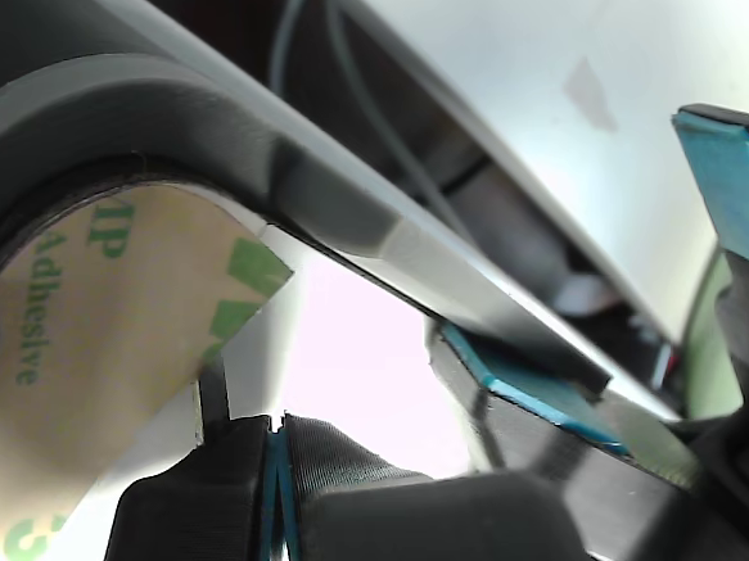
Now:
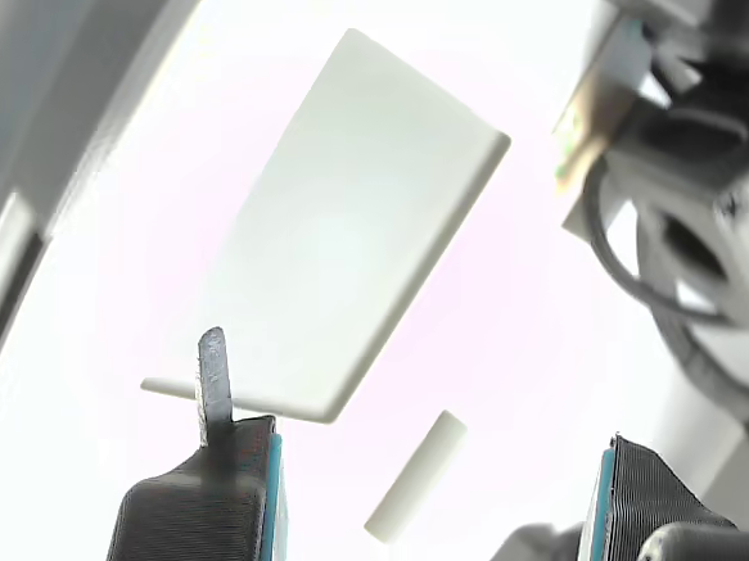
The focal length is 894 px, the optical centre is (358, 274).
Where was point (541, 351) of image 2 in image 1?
out of view
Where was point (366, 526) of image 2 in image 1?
out of view
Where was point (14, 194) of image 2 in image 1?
out of view
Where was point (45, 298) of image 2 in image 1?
out of view
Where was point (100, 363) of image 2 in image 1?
out of view
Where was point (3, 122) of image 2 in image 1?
out of view
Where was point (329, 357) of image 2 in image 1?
out of view
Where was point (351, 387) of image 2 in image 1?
out of view
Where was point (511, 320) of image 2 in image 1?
out of view
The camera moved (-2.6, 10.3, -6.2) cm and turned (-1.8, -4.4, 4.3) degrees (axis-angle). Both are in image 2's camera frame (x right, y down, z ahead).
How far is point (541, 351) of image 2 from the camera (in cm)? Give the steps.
Match in image 1: out of view, so can't triangulate
Depth by eye ≈ 32.4 cm
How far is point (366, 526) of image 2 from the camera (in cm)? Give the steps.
Match in image 1: out of view, so can't triangulate
Depth by eye ≈ 30.6 cm
